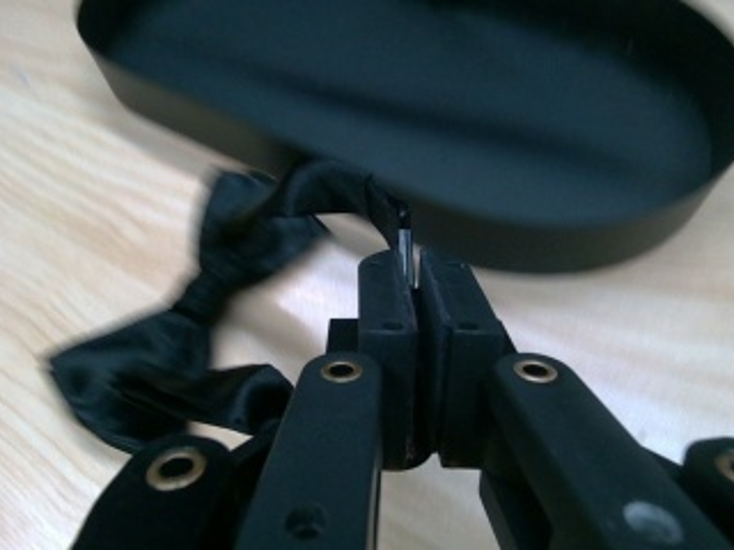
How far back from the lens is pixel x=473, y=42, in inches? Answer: 9.4 inches from the camera.
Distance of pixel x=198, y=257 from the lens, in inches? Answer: Roughly 7.1 inches from the viewpoint.
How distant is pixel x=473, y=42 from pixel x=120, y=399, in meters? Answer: About 0.214 meters apart.
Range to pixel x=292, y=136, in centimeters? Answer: The depth is 21.1 centimeters.
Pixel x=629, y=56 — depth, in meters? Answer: Pixel x=629, y=56 sits about 0.224 meters away.
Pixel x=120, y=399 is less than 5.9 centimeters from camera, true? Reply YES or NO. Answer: NO
